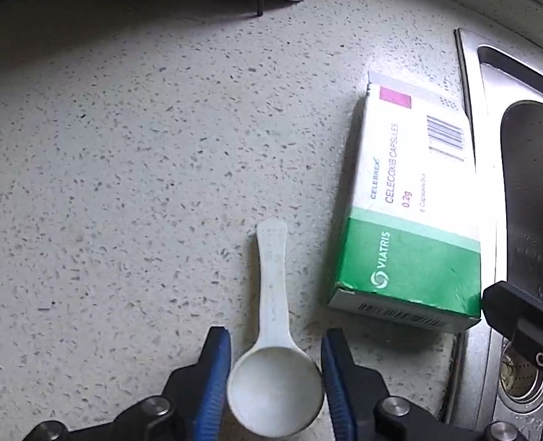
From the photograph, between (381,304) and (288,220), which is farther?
(288,220)

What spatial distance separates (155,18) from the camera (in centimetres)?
21.8

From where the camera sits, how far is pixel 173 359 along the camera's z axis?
0.125 meters

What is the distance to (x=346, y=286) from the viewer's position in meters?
0.119

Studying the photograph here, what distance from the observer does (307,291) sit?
14.2 centimetres

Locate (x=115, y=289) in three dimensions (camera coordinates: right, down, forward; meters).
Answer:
(-0.063, 0.027, 0.135)

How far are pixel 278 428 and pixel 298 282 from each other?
59 millimetres

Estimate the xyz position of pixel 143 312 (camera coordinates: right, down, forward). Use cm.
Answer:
(-5.0, 3.5, 13.2)

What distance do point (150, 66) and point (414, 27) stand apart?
0.198 m

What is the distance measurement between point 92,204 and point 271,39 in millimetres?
148

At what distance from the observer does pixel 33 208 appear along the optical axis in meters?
0.148

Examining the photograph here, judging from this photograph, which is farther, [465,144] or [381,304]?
[465,144]

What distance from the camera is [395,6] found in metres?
0.254

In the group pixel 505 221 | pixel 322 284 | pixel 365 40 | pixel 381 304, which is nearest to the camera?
pixel 381 304

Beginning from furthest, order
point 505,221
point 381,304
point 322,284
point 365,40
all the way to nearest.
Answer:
1. point 365,40
2. point 505,221
3. point 322,284
4. point 381,304

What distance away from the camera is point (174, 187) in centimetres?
15.8

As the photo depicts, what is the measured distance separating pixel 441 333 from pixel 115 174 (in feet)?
0.535

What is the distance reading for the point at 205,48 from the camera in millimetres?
204

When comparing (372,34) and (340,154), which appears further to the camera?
(372,34)

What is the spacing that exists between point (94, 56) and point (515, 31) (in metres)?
0.378

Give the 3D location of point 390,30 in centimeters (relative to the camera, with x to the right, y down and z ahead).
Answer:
(8.7, -14.2, 23.4)

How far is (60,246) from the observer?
141 millimetres

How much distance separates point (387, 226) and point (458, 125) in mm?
76
